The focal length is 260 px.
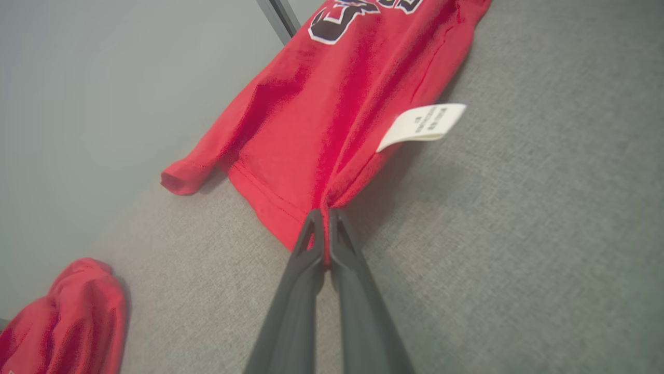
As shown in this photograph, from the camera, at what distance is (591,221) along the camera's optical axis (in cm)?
10.0

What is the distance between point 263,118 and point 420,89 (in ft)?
0.392

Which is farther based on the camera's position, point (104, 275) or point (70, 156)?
point (70, 156)

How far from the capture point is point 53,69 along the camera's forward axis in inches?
17.04

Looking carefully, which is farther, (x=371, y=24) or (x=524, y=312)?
(x=371, y=24)

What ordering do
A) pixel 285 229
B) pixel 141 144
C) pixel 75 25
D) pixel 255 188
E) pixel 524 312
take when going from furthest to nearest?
pixel 141 144, pixel 75 25, pixel 255 188, pixel 285 229, pixel 524 312

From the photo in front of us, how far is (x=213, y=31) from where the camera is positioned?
1.800 ft

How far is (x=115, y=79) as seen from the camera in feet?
1.609

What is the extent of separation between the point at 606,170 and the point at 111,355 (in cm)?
29.7

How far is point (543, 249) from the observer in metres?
0.102

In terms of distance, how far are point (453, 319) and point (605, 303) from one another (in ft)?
0.172

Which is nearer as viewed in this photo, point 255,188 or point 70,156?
point 255,188

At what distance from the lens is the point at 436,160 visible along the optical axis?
14.3cm

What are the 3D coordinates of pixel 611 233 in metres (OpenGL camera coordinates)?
(0.109, -0.021, -0.095)

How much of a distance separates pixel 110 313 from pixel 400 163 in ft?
0.741

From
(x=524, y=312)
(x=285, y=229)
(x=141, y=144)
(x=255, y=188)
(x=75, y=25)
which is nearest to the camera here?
(x=524, y=312)

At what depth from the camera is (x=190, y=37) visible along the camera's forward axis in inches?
20.85

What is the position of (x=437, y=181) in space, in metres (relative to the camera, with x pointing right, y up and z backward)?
(0.056, -0.001, -0.136)

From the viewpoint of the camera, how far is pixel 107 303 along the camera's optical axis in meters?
0.180

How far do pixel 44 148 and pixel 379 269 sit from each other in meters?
0.683

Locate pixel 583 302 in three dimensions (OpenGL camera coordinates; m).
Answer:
(0.091, -0.045, -0.088)

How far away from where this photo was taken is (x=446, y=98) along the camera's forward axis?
0.160 meters

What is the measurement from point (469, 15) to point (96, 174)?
70.9 cm
